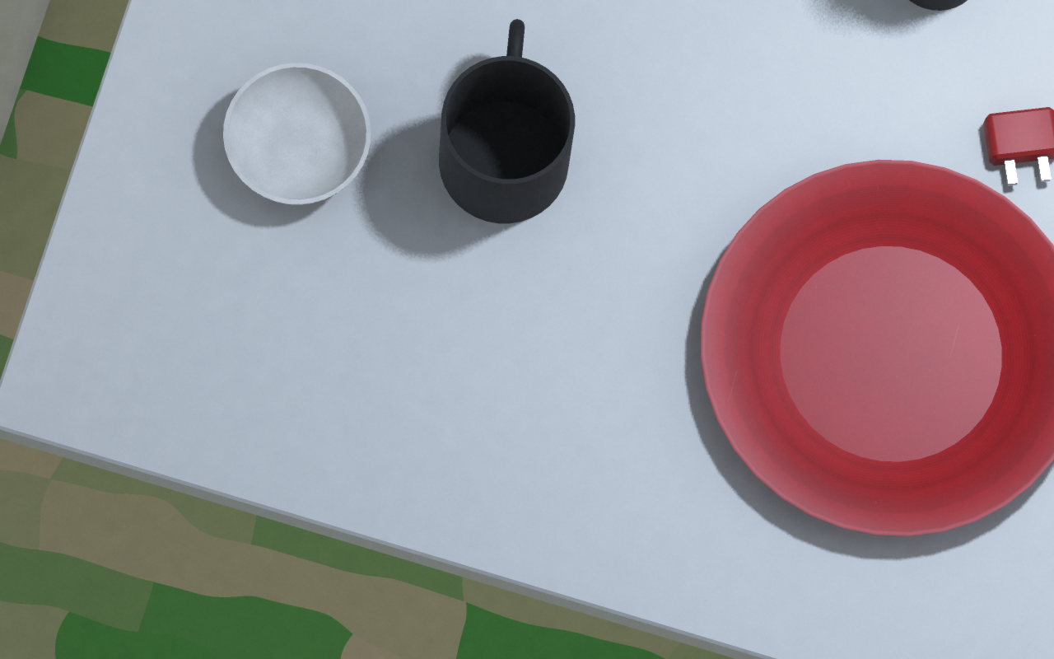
How much distance separates the camera from the mug seen at (506, 136)?
Options: 14.4 ft | 10.1 ft
Answer:
10.1 ft
distance from the charger seen at (1020, 140) to the bowl seen at (296, 133)?
Options: 1.5 ft | 0.9 ft
Answer:
1.5 ft
Tell me the distance from the viewpoint to point (545, 232).
Options: 34.6 ft | 22.9 ft | 15.2 ft | 10.0 ft
Answer:
10.0 ft
